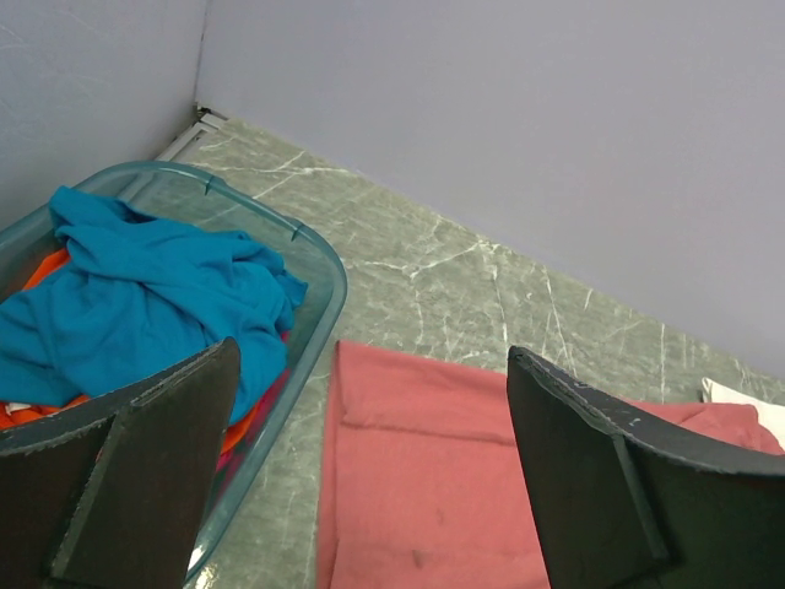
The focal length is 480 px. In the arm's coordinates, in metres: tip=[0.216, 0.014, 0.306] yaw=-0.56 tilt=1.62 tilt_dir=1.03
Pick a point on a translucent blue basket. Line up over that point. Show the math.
Translucent blue basket: at (176, 190)
Spot straight below the gripper: (219, 570)
Gap right in the picture ≈ -0.130 m
Gap up in the picture ≈ 0.307 m
Picture right, in the arm's axes = (cos(yaw), sin(yaw)) = (cos(-0.56), sin(-0.56)) = (0.847, -0.531)
Picture up, in the arm's axes = (-sin(yaw), cos(yaw)) = (0.531, 0.847)
Move = gap right × picture right + gap up × picture up = -0.130 × (0.847, -0.531) + 0.307 × (0.531, 0.847) = (0.053, 0.329) m
New position = tip + move = (0.216, 0.014) + (0.053, 0.329) = (0.269, 0.343) m
Distance to move = √(0.053² + 0.329²) = 0.333 m
Lined up before moving (within 0.02 m)? 0.333 ≥ 0.02, so no
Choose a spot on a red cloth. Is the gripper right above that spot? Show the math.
Red cloth: at (423, 502)
Spot straight below the gripper: (219, 570)
Gap right in the picture ≈ 0.165 m
Gap up in the picture ≈ 0.072 m
Picture right, in the arm's axes = (cos(yaw), sin(yaw)) = (cos(-0.56), sin(-0.56)) = (0.847, -0.531)
Picture up, in the arm's axes = (-sin(yaw), cos(yaw)) = (0.531, 0.847)
Move = gap right × picture right + gap up × picture up = 0.165 × (0.847, -0.531) + 0.072 × (0.531, 0.847) = (0.178, -0.027) m
New position = tip + move = (0.216, 0.014) + (0.178, -0.027) = (0.394, -0.013) m
Distance to move = √(0.178² + (-0.027)²) = 0.180 m
Lined up (within 0.02 m)? 0.180 ≥ 0.02, so no
